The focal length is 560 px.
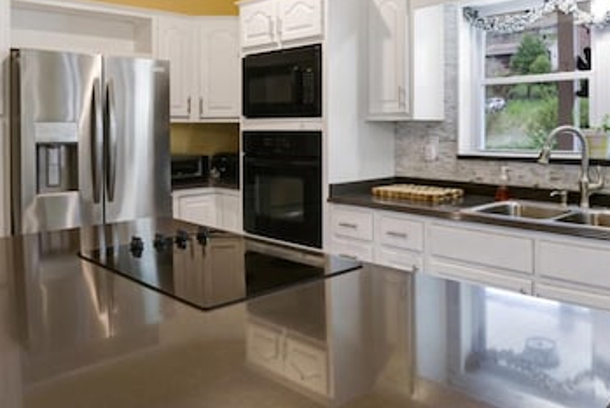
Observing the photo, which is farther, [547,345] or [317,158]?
[317,158]

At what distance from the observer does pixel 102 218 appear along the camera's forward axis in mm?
3313

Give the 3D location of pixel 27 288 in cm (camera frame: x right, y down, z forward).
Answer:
(-66, 19, 140)

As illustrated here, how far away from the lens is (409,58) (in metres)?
3.11

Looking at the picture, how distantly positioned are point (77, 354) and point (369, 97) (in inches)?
103

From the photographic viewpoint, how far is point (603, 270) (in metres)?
2.16

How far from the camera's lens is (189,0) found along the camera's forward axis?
4319 mm

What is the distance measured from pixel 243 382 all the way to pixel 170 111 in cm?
317

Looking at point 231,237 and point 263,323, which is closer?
point 263,323

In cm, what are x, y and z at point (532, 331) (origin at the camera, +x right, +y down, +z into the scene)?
(43, 23, 108)

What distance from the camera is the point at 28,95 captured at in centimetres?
303

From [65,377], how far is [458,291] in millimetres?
848

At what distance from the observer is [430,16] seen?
3.18 m

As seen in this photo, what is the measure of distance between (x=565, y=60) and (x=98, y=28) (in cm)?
311

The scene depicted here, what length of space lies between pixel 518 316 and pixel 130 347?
75 centimetres

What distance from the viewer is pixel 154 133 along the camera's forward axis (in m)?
3.49

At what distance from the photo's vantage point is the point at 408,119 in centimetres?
322

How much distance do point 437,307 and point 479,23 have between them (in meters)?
2.47

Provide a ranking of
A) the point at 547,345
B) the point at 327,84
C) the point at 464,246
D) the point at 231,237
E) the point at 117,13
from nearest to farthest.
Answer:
the point at 547,345 < the point at 231,237 < the point at 464,246 < the point at 327,84 < the point at 117,13

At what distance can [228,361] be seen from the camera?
0.96 metres

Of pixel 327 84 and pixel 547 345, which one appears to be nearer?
pixel 547 345

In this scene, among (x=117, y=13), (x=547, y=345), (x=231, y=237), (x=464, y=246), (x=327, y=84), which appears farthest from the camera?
(x=117, y=13)

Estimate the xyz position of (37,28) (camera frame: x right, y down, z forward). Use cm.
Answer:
(-178, -117, 371)
